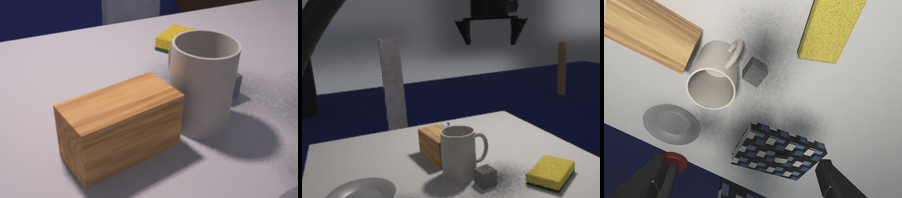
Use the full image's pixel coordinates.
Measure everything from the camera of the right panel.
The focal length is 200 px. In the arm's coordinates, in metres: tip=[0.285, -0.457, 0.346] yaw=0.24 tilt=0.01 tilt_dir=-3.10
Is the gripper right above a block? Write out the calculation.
Block: at (755, 72)
Spot straight below the gripper: (748, 24)
Gap right in the picture ≈ 0.016 m
Gap up in the picture ≈ -0.073 m
Picture right, in the arm's axes = (cos(yaw), sin(yaw)) = (cos(0.24), sin(0.24)) = (0.971, 0.238)
Picture up, in the arm's axes = (-sin(yaw), cos(yaw)) = (-0.238, 0.971)
Move = gap right × picture right + gap up × picture up = 0.016 × (0.971, 0.238) + (-0.073) × (-0.238, 0.971) = (0.033, -0.067) m
Goal = tip + move = (0.285, -0.457) + (0.033, -0.067) = (0.318, -0.524) m
Distance to move = √(0.033² + (-0.067)²) = 0.075 m
Lined up (within 0.02 m)? 0.075 ≥ 0.02, so no
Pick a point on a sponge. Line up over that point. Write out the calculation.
Sponge: at (828, 29)
Spot straight below the gripper: (748, 24)
Gap right in the picture ≈ 0.134 m
Gap up in the picture ≈ 0.005 m, ignoring height (the point only appears below the landing spot because of the viewpoint)
Picture right, in the arm's axes = (cos(yaw), sin(yaw)) = (cos(0.24), sin(0.24)) = (0.971, 0.238)
Picture up, in the arm's axes = (-sin(yaw), cos(yaw)) = (-0.238, 0.971)
Move = gap right × picture right + gap up × picture up = 0.134 × (0.971, 0.238) + 0.005 × (-0.238, 0.971) = (0.129, 0.037) m
Goal = tip + move = (0.285, -0.457) + (0.129, 0.037) = (0.414, -0.420) m
Distance to move = √(0.129² + 0.037²) = 0.134 m
Lined up already (within 0.02 m)? 0.134 ≥ 0.02, so no
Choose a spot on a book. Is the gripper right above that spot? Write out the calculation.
Book: at (772, 143)
Spot straight below the gripper: (748, 24)
Gap right in the picture ≈ 0.076 m
Gap up in the picture ≈ -0.279 m
Picture right, in the arm's axes = (cos(yaw), sin(yaw)) = (cos(0.24), sin(0.24)) = (0.971, 0.238)
Picture up, in the arm's axes = (-sin(yaw), cos(yaw)) = (-0.238, 0.971)
Move = gap right × picture right + gap up × picture up = 0.076 × (0.971, 0.238) + (-0.279) × (-0.238, 0.971) = (0.140, -0.253) m
Goal = tip + move = (0.285, -0.457) + (0.140, -0.253) = (0.425, -0.710) m
Distance to move = √(0.140² + (-0.253)²) = 0.289 m
Lined up (within 0.02 m)? 0.289 ≥ 0.02, so no
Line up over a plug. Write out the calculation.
Plug: at (781, 158)
Spot straight below the gripper: (748, 24)
Gap right in the picture ≈ 0.107 m
Gap up in the picture ≈ -0.330 m
Picture right, in the arm's axes = (cos(yaw), sin(yaw)) = (cos(0.24), sin(0.24)) = (0.971, 0.238)
Picture up, in the arm's axes = (-sin(yaw), cos(yaw)) = (-0.238, 0.971)
Move = gap right × picture right + gap up × picture up = 0.107 × (0.971, 0.238) + (-0.330) × (-0.238, 0.971) = (0.182, -0.295) m
Goal = tip + move = (0.285, -0.457) + (0.182, -0.295) = (0.467, -0.752) m
Distance to move = √(0.182² + (-0.295)²) = 0.347 m
Lined up already (within 0.02 m)? 0.347 ≥ 0.02, so no
